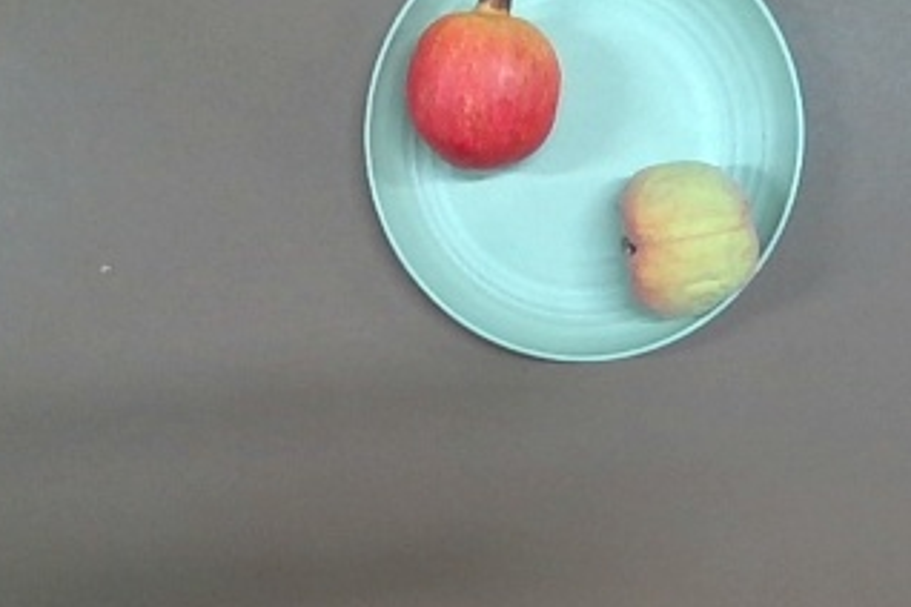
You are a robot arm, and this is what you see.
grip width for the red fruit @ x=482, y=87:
71 mm
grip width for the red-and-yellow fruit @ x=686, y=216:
63 mm
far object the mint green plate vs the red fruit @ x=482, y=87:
the mint green plate
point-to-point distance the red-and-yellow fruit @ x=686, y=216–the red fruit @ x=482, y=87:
114 mm
